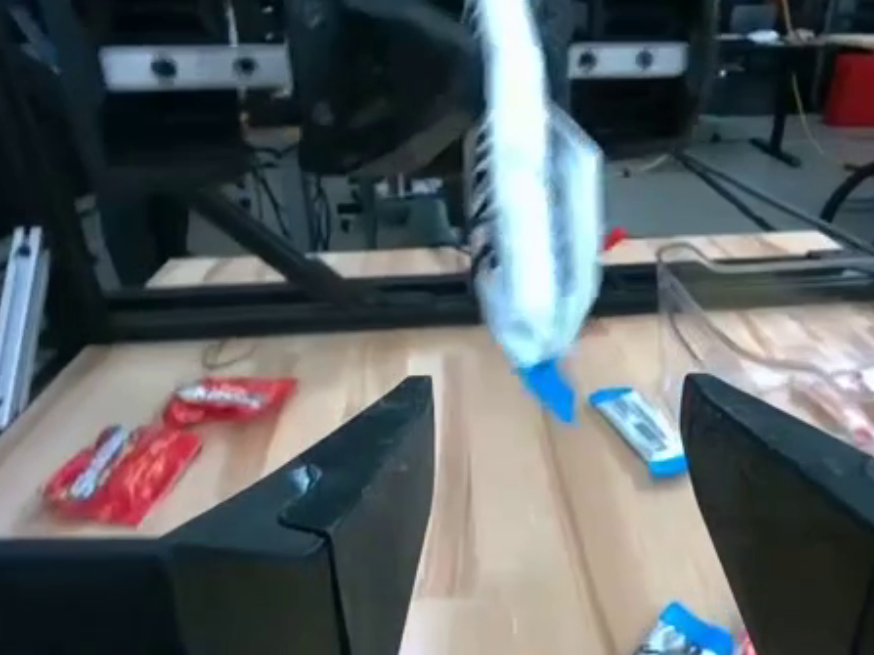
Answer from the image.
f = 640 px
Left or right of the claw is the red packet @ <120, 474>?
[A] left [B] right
A
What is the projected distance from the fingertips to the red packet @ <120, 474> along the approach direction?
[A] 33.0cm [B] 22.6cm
B
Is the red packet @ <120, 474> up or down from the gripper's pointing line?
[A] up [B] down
B
